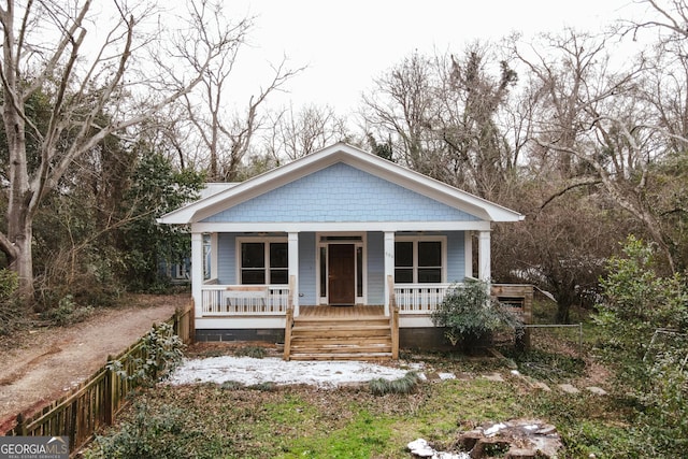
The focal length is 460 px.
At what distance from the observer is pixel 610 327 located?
8.45 m

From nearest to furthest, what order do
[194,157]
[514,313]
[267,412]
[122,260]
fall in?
[267,412]
[514,313]
[122,260]
[194,157]

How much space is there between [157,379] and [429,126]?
69.4ft

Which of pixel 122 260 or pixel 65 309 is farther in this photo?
pixel 122 260

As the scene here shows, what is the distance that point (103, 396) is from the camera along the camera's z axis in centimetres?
677

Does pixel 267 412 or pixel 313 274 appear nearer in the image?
pixel 267 412

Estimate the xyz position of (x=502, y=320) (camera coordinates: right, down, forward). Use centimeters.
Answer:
(394, 227, 1140)

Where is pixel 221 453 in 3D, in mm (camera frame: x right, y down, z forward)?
(-1635, 2996, 6152)

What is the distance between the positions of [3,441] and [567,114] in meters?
21.1

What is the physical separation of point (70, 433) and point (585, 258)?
14857 mm

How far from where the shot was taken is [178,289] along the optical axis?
67.2 ft

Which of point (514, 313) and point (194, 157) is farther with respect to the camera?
point (194, 157)

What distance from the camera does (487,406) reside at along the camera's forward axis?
809 cm

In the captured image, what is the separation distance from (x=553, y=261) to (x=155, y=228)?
620 inches

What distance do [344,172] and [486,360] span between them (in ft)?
20.3

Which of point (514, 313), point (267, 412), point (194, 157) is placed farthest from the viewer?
point (194, 157)

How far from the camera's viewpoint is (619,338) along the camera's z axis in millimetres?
8367

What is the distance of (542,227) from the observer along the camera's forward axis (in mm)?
15930

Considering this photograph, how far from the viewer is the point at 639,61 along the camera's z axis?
1662 cm

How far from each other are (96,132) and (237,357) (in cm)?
1321

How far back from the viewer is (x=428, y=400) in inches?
334

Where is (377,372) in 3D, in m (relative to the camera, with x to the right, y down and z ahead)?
(0.75, 3.17, 10.16)

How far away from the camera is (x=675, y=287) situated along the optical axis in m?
8.48
